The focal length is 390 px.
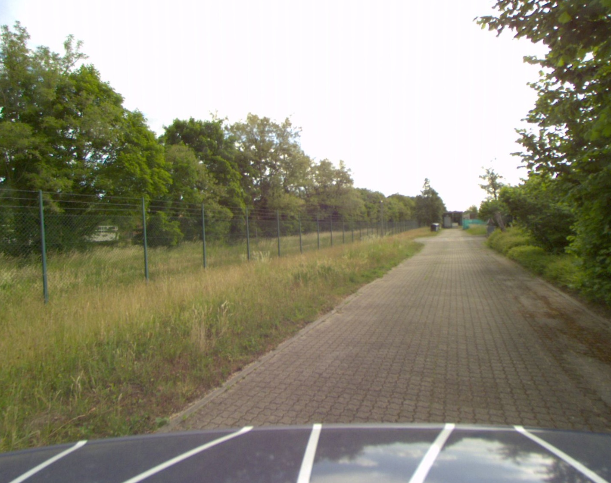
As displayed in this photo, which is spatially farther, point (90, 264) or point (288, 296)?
point (90, 264)

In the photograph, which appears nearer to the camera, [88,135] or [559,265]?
[559,265]

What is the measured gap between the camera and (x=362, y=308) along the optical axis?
8.22 m

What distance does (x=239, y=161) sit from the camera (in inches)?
1584

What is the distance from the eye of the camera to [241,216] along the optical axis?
38.2 meters

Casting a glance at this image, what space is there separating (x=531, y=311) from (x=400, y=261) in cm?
971

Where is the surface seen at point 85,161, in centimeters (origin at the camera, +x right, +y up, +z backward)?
(-1324, 481, -2397)

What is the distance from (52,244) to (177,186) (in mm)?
9245

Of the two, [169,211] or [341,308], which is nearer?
[341,308]

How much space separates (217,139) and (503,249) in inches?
1073

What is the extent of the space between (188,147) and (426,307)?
2731 centimetres

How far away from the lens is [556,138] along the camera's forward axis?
667 cm

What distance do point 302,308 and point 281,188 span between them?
125 feet

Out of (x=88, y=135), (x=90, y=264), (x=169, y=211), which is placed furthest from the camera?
(x=169, y=211)

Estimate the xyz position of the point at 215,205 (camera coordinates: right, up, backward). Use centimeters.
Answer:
(-707, 287, -3112)

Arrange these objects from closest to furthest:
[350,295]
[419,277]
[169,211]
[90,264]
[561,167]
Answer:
[561,167]
[350,295]
[419,277]
[90,264]
[169,211]

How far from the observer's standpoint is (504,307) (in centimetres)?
763

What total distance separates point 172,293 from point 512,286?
27.5 ft

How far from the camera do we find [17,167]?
21636 mm

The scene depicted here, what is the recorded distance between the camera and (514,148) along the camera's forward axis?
25.5ft

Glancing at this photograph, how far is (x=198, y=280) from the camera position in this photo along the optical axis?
33.8ft

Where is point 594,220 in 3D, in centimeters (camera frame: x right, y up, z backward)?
(445, 33, -588)

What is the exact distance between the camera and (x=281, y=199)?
42625 millimetres
